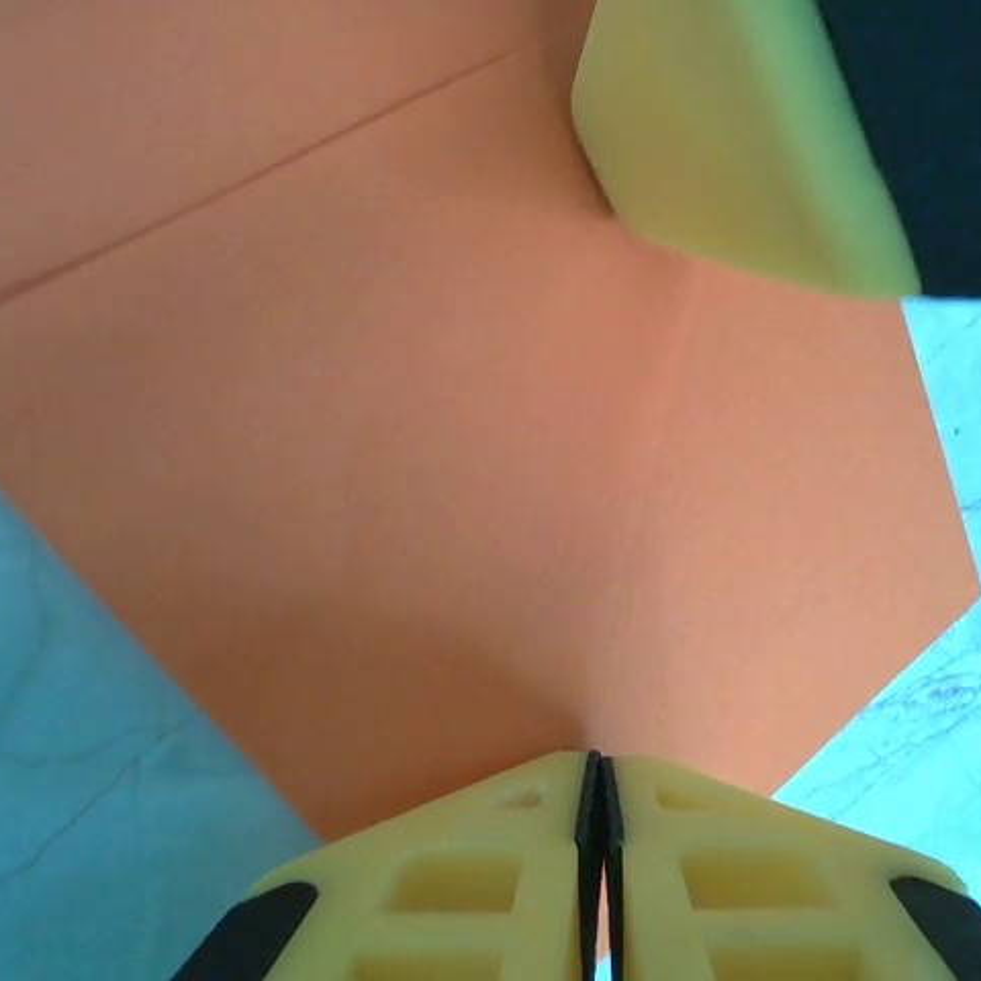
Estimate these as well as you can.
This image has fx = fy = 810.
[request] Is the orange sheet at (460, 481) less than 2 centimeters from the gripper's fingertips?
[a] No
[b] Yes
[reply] a
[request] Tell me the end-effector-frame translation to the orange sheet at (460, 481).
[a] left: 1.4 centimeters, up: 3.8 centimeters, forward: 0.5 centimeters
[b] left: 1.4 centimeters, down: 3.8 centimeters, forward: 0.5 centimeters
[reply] a
